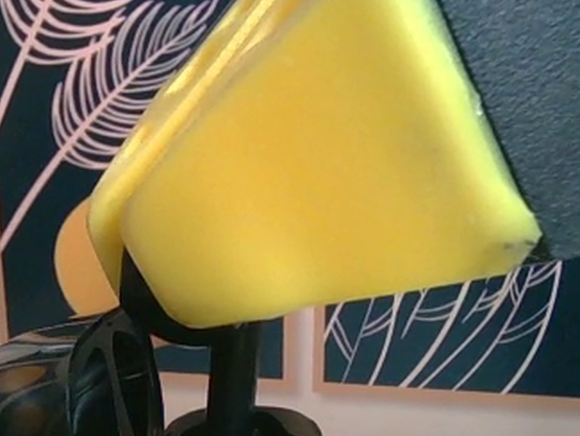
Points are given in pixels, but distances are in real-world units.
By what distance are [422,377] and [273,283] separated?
0.663 metres

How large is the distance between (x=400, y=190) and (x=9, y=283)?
75.0cm

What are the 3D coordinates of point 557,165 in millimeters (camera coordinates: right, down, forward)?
(25, -5, 70)

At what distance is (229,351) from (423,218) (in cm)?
2.9

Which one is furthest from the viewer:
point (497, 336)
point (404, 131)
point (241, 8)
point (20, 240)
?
point (20, 240)

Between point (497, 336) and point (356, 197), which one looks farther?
point (497, 336)

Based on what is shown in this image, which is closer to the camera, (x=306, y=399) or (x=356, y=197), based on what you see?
(x=356, y=197)

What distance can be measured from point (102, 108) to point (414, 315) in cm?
37.1

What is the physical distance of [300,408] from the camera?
72.1 centimetres

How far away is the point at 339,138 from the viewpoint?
0.219ft

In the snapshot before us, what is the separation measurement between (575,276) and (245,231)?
2.164 feet

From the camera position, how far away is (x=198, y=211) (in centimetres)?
7.1

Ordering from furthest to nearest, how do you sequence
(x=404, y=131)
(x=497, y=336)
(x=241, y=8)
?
(x=497, y=336) > (x=241, y=8) > (x=404, y=131)

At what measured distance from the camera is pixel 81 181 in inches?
28.34

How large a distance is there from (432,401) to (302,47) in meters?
0.682

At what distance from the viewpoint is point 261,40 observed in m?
0.077

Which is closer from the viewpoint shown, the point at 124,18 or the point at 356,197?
the point at 356,197

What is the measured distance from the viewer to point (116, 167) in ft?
0.282

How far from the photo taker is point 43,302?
742 millimetres

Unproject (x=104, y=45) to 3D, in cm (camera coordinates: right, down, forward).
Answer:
(-18.3, -16.8, 69.8)

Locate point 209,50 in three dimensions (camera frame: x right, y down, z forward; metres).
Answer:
(-0.012, -0.024, 0.102)

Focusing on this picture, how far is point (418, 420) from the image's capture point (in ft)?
2.319

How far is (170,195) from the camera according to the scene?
71 millimetres
